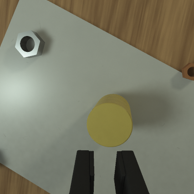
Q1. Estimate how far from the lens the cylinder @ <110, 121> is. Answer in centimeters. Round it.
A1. 20 centimetres

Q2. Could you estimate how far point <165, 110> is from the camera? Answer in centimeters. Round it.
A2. 27 centimetres

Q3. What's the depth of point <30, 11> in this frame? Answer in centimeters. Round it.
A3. 27 centimetres

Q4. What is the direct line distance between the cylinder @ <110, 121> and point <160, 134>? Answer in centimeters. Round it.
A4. 10 centimetres

